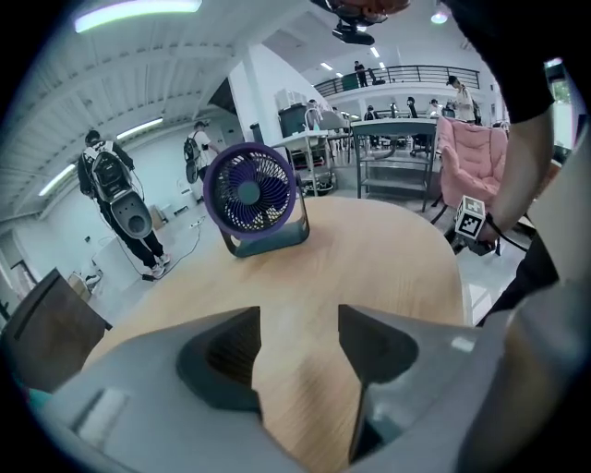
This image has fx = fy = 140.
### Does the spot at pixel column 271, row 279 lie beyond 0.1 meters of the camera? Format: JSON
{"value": true}

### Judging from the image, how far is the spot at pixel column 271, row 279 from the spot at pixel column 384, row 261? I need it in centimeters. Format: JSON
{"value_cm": 17.4}

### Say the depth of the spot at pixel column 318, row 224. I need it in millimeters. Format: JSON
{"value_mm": 309}

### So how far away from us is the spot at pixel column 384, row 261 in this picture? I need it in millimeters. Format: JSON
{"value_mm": 187}

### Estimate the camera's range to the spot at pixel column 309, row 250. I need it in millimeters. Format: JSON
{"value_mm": 245}

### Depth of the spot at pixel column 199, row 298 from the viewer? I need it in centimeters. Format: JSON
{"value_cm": 19.8}

